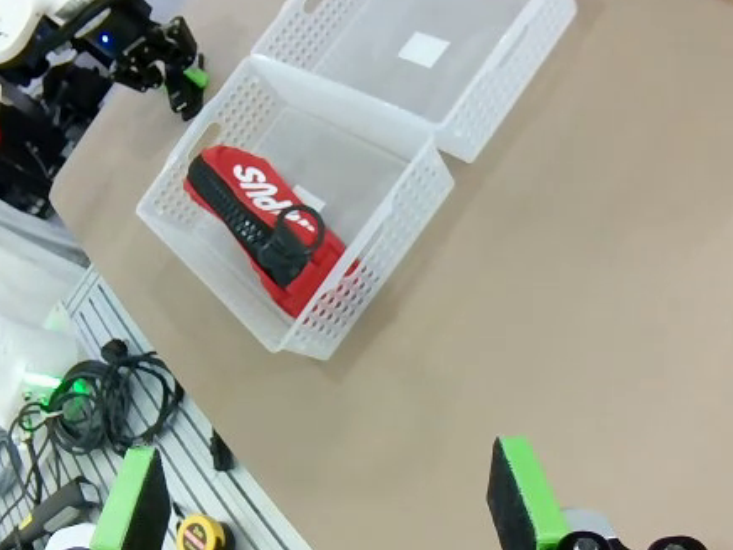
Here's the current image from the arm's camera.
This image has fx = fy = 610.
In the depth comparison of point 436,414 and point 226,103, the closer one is point 436,414.
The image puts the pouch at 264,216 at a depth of 19.4in.
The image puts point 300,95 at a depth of 24.9in.
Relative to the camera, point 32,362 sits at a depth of 33.9in.
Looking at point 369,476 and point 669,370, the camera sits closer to point 669,370.
